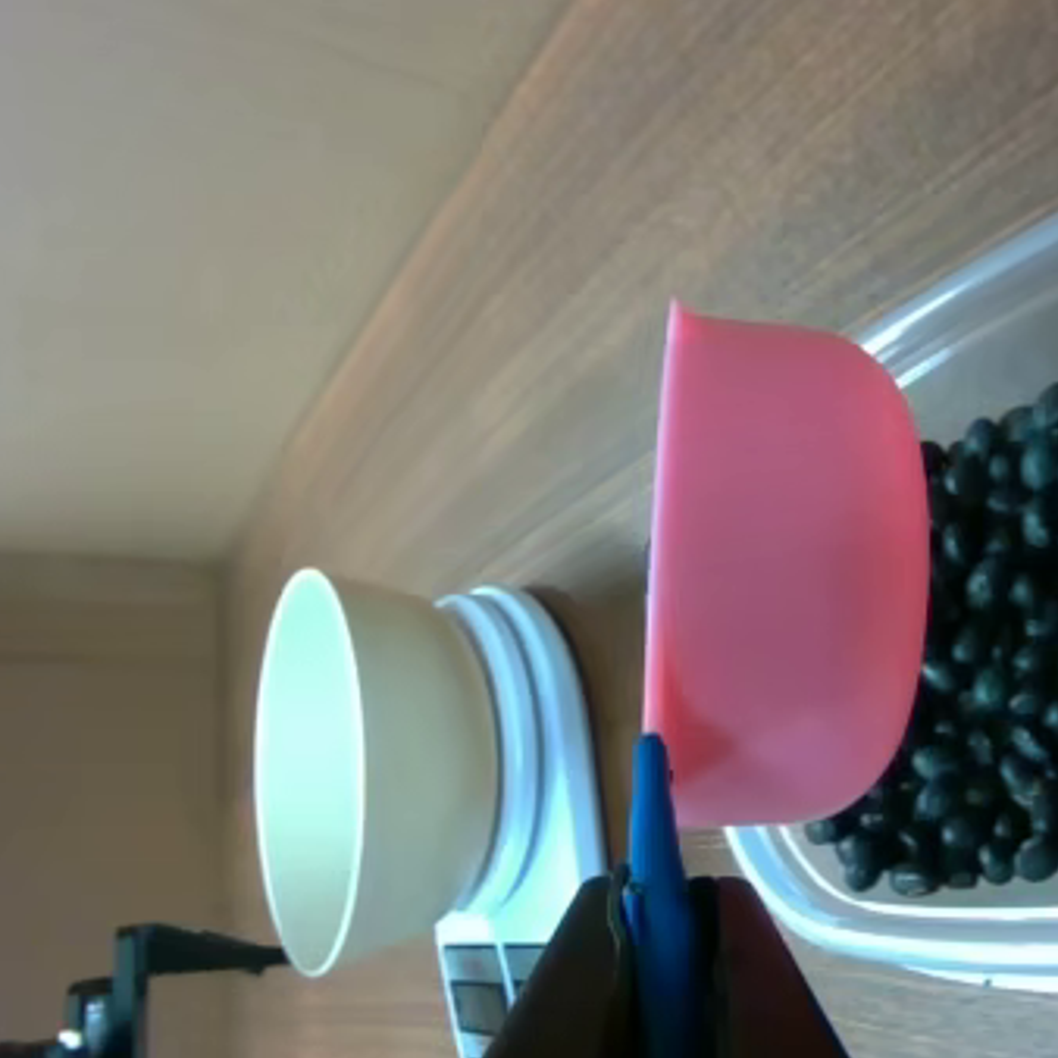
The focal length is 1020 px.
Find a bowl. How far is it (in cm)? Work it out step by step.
Position in the image: (374, 762)
Opposite edges: (375, 586), (375, 946)
Size in the image = 946 - 586 = 360 px
Actual size ≈ 13.6 cm
Depth = focal length × actual size / size in the image = 1020 × 13.6 / 360 = 38.5 cm
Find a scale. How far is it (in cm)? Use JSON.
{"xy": [546, 852], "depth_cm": 40.7}
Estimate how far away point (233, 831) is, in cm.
103.2
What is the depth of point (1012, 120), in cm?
26.0
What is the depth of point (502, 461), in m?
0.513
